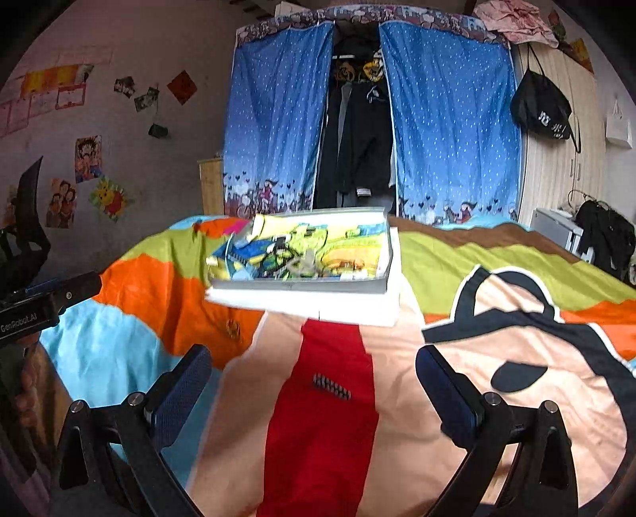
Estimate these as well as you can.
[request] How far does the spot at pixel (172, 303) lie from the point of view of this shot, in cm? Just the number.
[reply] 40.9
[request] Calculate the distance from the spot at pixel (369, 253) to the small comb-like clip located at (332, 386). Use cm. Just the number.
[reply] 26.4
[request] Need depth of the spot at pixel (344, 206) from the camera. Use cm. Just the number.
[reply] 127.7
[request] Please tell me the depth of the spot at pixel (147, 307) as seen from the camera. Use cm. Just the number.
[reply] 39.1
[request] Straight-line distance, the spot at pixel (206, 86) to the spot at pixel (137, 345), in cm? Just the number.
[reply] 293.8
